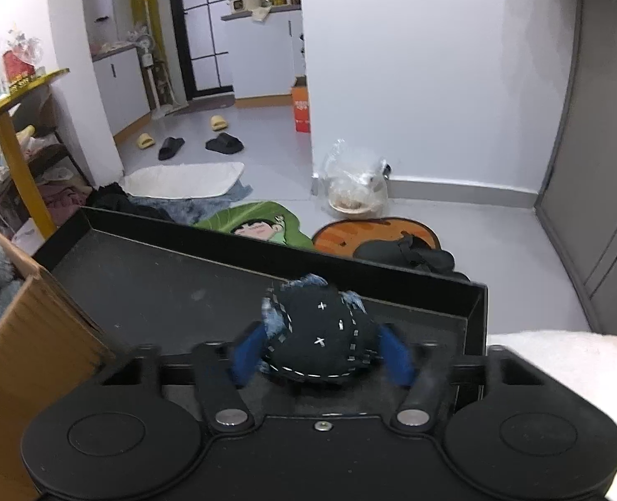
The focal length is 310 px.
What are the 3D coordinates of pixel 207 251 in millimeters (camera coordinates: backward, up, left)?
(-244, -1, 83)

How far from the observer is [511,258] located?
853 millimetres

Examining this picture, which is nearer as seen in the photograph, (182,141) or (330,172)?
(330,172)

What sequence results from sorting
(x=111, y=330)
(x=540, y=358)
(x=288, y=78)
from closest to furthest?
(x=540, y=358) → (x=111, y=330) → (x=288, y=78)

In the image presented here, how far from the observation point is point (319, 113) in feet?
3.150

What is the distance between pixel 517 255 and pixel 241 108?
6.816 feet

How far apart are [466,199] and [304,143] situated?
859 millimetres

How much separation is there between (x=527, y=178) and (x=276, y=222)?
0.977 m

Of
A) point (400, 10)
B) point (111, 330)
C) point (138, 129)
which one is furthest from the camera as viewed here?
point (138, 129)

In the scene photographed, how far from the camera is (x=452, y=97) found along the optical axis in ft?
2.727

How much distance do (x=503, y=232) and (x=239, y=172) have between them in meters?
1.115

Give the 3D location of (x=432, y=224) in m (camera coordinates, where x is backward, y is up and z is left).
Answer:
(-0.993, 0.091, -0.422)

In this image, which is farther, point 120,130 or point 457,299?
point 120,130

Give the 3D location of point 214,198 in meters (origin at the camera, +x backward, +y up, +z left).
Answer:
(-1.207, 0.214, 0.386)

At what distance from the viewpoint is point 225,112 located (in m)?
2.136

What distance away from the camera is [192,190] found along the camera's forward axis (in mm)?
1266

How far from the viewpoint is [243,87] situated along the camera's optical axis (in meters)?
2.042

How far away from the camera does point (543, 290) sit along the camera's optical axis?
74.4cm

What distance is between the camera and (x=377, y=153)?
101.9 cm

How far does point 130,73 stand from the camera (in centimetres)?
193.1

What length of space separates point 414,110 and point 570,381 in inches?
37.59

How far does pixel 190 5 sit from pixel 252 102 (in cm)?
127.3
